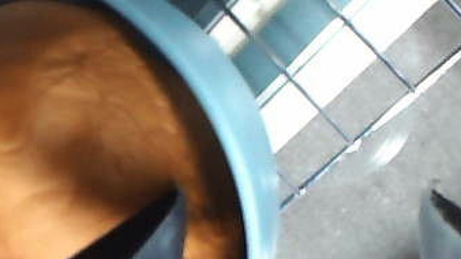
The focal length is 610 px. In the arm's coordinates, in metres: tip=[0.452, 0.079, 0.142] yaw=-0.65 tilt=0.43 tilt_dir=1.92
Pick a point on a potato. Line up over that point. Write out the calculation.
Potato: at (68, 143)
Going straight down, the gripper lands at: (308, 204)
Error right in the image ≈ -0.047 m
Error up in the image ≈ 0.013 m
Image right, in the arm's axes = (cos(yaw), sin(yaw)) = (cos(-0.65), sin(-0.65)) = (0.796, -0.605)
Image up, in the arm's axes = (-sin(yaw), cos(yaw)) = (0.605, 0.796)
Move = error right * image right + error up * image up = -0.047 * (0.796, -0.605) + 0.013 * (0.605, 0.796) = (-0.030, 0.039) m
New position = tip + move = (0.452, 0.079) + (-0.030, 0.039) = (0.422, 0.118) m
Distance to move = sqrt((-0.030)^2 + 0.039^2) = 0.049 m
Lined up already (within 0.02 m)? 0.049 >= 0.02, so no
